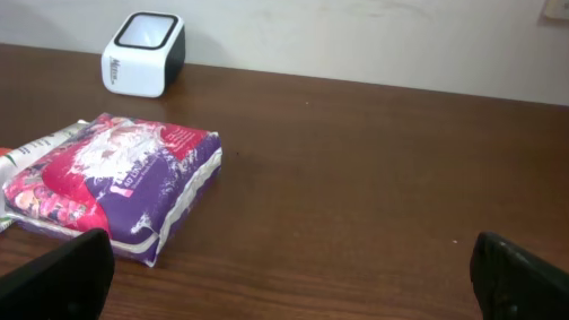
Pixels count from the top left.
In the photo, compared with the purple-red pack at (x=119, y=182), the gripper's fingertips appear lower.
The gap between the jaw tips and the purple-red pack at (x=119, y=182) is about 9 in.
